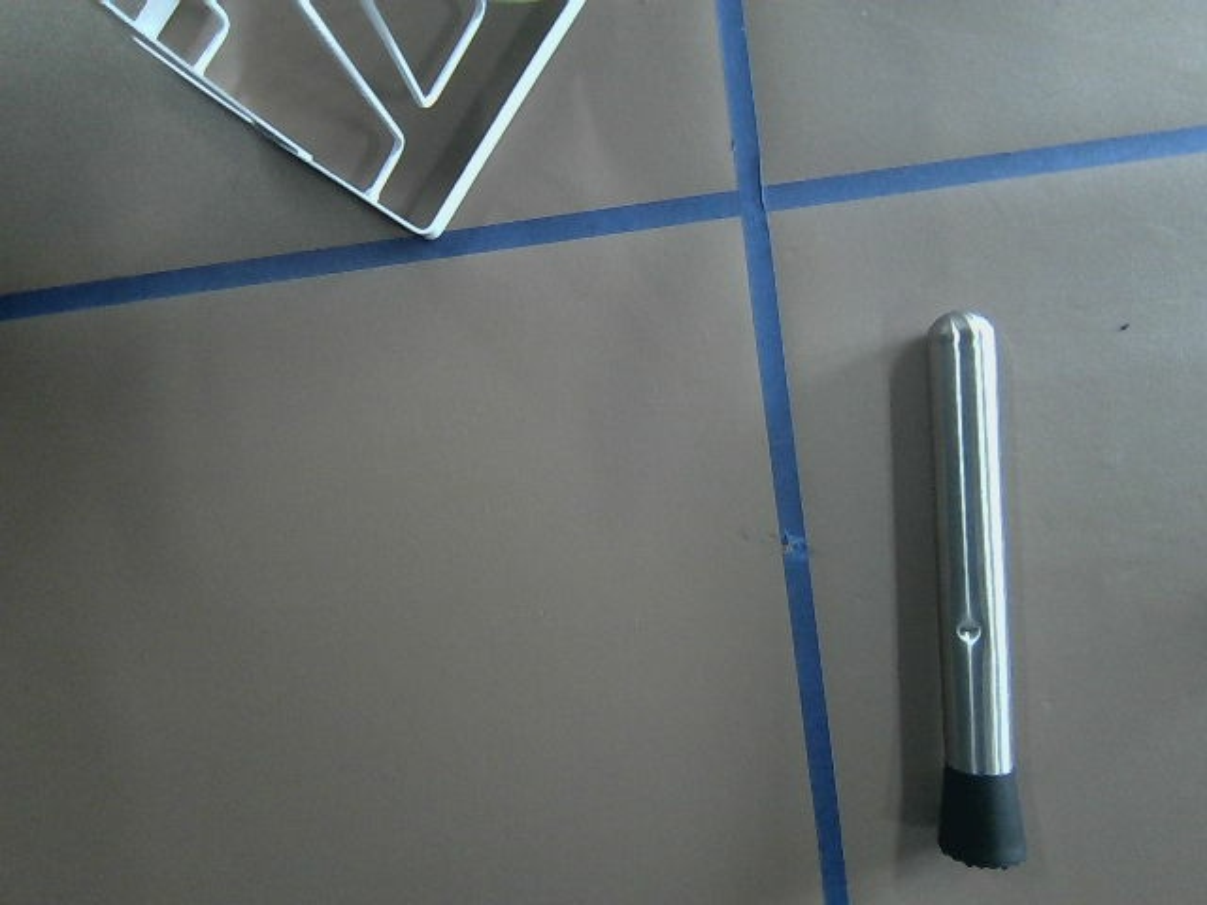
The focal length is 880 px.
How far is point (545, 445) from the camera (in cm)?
33.8
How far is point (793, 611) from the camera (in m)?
0.34
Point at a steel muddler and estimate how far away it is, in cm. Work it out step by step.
Location: (968, 585)
Edges: (971, 313), (982, 865)
Size in the image = √((982 − 971)² + (865 − 313)²) = 552 px
Real size ≈ 20.7 cm
Distance from the camera = focal length × real size / size in the image = 880 × 20.7 / 552 = 33.0 cm
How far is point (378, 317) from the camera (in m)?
0.33
